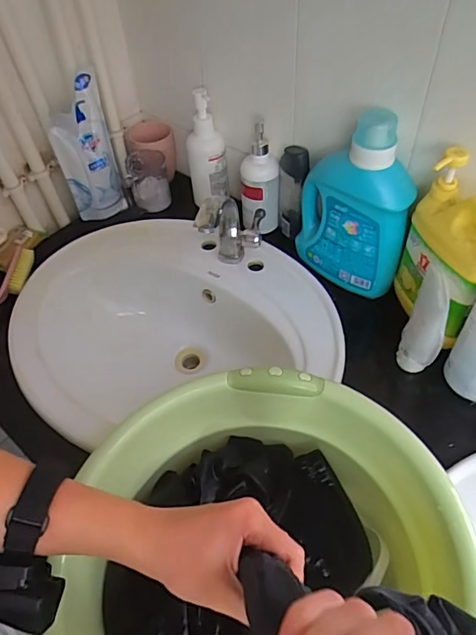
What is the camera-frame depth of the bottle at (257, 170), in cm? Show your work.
Edge pixels: (261, 119), (261, 234)
Physical size parallel to the image plane ~ 19.9 cm
Apparent size = 234 - 119 = 115 px
Focal length ~ 460 px
Depth = focal length * physical size / apparent size = 460 * 19.9 / 115 = 79.6 cm
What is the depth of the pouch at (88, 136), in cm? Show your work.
Edge pixels: (75, 75), (112, 217)
Physical size parallel to the image plane ~ 26.6 cm
Apparent size = sqrt((112 - 75)**2 + (217 - 75)**2) = 147 px
Depth = focal length * physical size / apparent size = 460 * 26.6 / 147 = 83.2 cm
